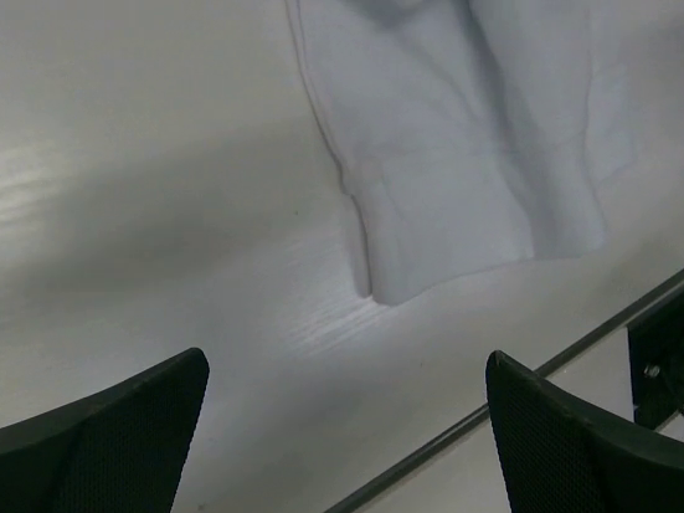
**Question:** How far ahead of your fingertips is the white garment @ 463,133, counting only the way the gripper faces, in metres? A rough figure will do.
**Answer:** 0.17 meters.

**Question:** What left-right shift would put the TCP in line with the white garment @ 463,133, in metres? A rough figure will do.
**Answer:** Right: 0.06 meters.

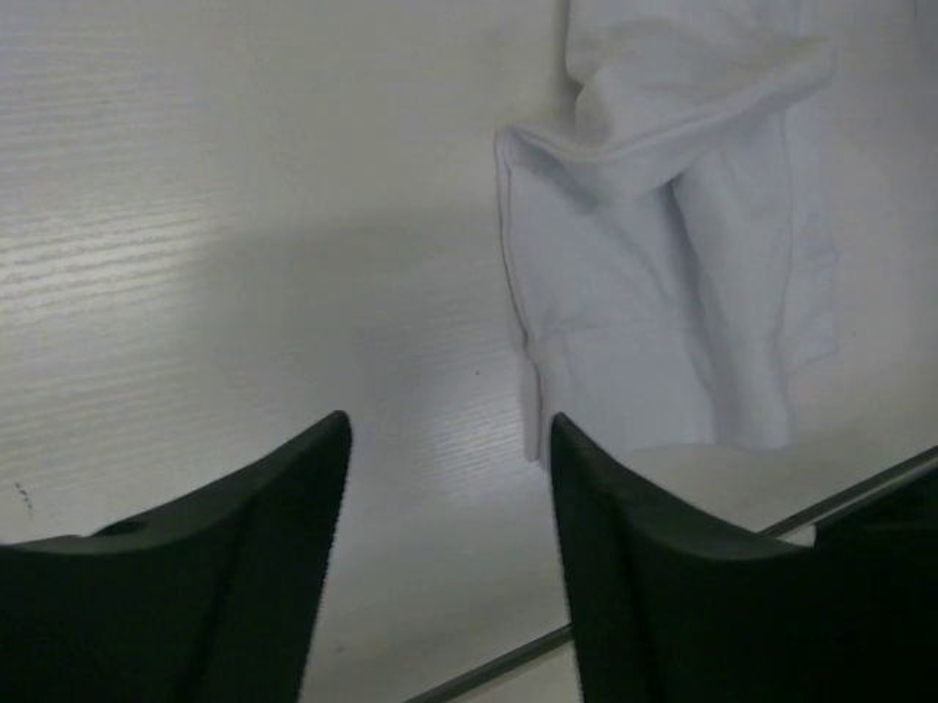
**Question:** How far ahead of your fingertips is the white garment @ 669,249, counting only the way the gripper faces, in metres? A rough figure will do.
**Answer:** 0.18 meters.

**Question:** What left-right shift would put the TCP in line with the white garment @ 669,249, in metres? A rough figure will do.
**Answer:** Right: 0.12 meters.

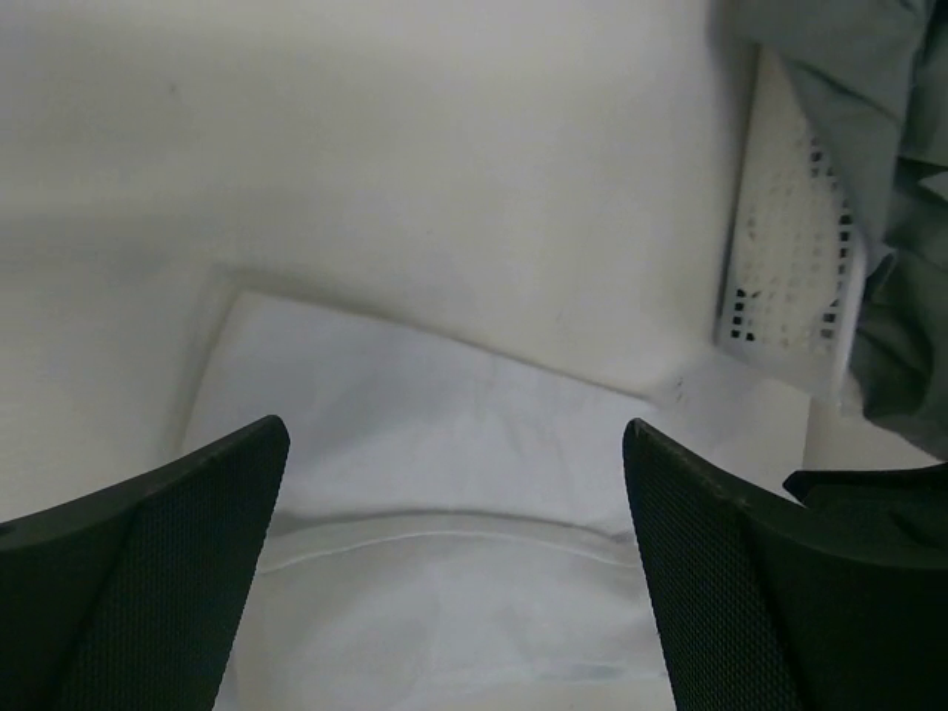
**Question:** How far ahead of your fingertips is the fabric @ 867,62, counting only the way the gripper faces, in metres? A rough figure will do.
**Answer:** 0.26 meters.

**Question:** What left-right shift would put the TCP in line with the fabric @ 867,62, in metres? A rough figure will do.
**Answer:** Right: 0.23 meters.

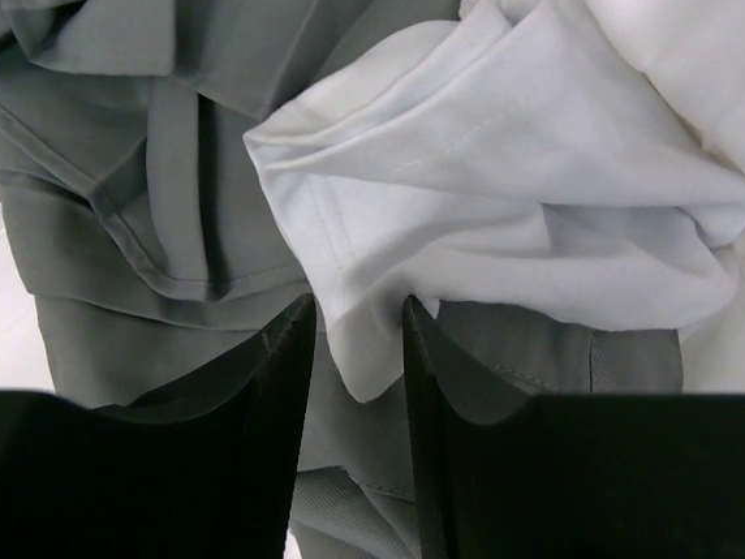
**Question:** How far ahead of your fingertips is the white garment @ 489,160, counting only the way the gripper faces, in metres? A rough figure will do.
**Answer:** 0.02 meters.

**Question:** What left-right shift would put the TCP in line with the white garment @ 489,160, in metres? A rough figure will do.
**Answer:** Right: 0.03 meters.

